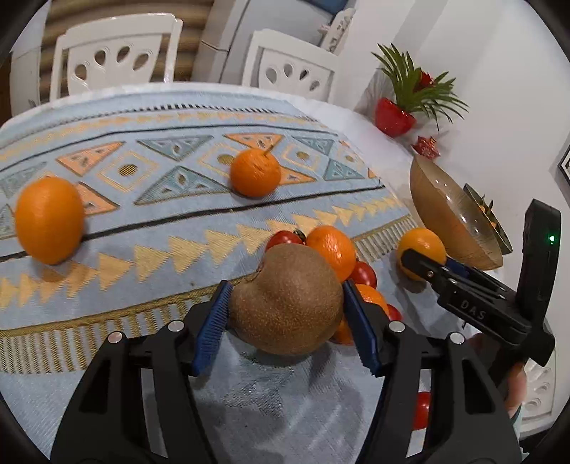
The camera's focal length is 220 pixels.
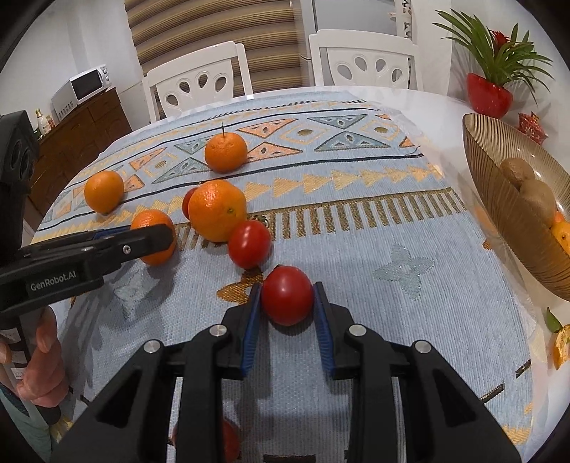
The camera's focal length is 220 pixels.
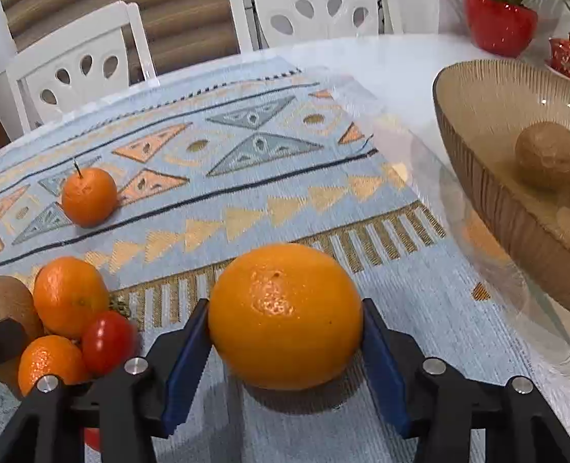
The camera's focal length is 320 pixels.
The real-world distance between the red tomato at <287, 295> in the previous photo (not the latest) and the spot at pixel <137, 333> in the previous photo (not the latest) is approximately 11.5 cm.
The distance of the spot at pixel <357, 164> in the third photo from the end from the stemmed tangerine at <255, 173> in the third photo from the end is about 21.5 cm.
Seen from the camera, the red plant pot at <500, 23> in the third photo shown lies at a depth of 37.4 cm.
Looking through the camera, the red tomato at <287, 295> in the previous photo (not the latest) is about 10.4 cm away.
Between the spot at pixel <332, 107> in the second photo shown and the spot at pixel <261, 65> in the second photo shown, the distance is 152.9 cm.
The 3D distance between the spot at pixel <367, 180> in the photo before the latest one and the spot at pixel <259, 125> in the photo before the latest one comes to 17.9 cm.
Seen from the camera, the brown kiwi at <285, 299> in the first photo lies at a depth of 9.4 cm.
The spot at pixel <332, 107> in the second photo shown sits 29.6 cm from the camera.
